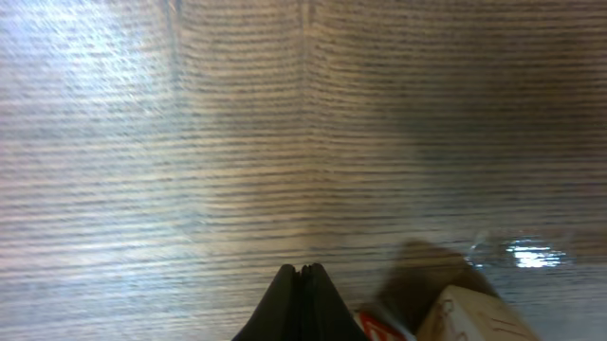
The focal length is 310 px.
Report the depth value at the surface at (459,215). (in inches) roughly 4.4in
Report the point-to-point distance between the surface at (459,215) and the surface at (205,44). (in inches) roughly 4.0in
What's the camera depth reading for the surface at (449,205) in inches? roughly 4.3in
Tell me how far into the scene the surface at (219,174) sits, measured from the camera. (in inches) roughly 3.9in
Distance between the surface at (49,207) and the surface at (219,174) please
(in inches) roughly 2.2in
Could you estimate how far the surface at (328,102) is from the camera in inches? roughly 3.8in
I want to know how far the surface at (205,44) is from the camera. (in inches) roughly 3.4in
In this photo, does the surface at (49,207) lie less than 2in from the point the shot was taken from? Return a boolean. false
